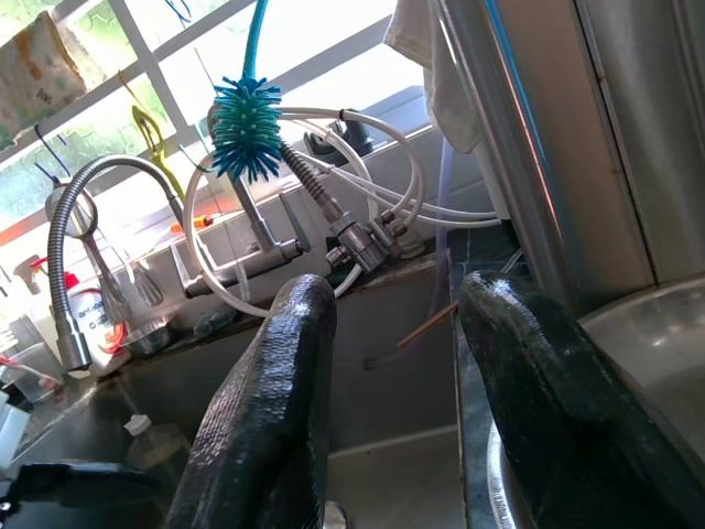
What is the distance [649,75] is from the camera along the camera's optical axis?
0.187 m

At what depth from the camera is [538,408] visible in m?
0.065

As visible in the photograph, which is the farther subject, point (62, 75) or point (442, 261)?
point (62, 75)

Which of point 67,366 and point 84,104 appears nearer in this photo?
point 67,366

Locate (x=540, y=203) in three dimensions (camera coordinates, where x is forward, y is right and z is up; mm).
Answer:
(225, 100, 29)

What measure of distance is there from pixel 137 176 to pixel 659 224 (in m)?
0.654

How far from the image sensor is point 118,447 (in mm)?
621

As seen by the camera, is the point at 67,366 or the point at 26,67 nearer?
the point at 67,366

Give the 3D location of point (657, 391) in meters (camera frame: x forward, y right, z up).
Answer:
(0.182, 0.131, -0.056)

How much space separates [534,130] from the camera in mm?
212

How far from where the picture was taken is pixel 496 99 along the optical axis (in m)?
0.218

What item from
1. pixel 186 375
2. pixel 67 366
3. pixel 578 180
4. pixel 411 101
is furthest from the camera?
pixel 186 375

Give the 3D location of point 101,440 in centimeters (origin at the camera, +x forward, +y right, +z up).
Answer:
(60.6, -34.5, -25.3)

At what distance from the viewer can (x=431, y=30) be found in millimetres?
353

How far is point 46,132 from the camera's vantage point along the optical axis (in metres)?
0.641

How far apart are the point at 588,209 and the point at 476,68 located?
9.0 centimetres

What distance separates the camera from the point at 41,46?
599 millimetres

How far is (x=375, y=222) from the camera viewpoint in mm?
379

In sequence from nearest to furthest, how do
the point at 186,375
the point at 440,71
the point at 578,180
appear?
1. the point at 578,180
2. the point at 440,71
3. the point at 186,375

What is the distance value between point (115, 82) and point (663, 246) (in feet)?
2.154

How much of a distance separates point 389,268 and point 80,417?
0.469m

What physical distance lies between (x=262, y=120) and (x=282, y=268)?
0.246 meters

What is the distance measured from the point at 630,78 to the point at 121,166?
0.650m
